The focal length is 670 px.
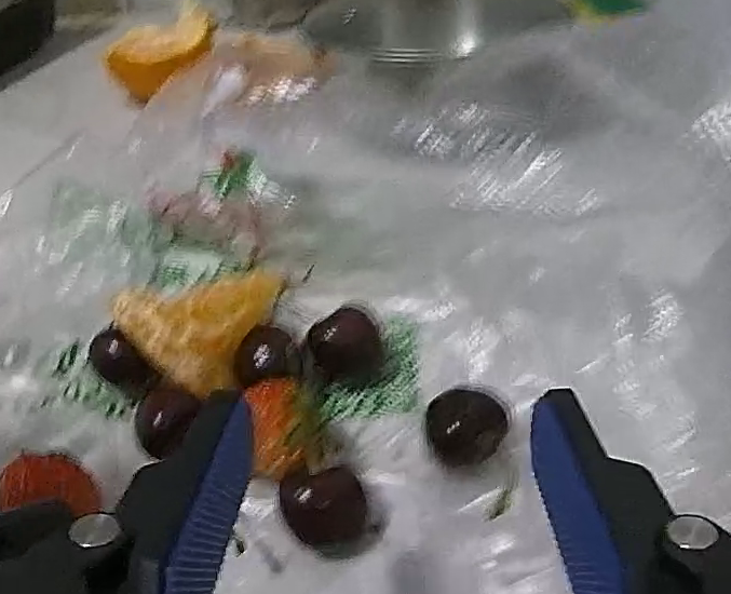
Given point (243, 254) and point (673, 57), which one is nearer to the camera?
point (673, 57)

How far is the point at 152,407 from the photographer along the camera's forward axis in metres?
0.211

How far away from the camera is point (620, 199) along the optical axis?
7.52 inches

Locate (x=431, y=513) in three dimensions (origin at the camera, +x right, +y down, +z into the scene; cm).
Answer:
(2.0, 6.7, 19.6)

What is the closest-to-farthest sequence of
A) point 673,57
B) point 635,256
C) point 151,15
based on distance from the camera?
1. point 673,57
2. point 635,256
3. point 151,15

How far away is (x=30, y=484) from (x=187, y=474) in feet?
0.384

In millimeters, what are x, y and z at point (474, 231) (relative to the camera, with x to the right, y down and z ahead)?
(39, -23, 234)

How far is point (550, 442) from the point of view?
110mm

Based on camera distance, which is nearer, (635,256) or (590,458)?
(590,458)

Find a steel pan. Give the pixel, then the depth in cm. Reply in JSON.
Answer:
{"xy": [432, 23], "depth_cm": 38.5}

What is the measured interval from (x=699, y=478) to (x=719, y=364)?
0.097 ft

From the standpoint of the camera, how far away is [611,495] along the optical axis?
0.293 feet

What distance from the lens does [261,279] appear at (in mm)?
225

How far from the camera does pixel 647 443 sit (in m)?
0.168

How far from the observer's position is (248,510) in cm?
20.4

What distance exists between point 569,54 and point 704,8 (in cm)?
51.6

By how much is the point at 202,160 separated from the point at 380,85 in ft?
0.287

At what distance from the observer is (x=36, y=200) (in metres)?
0.271
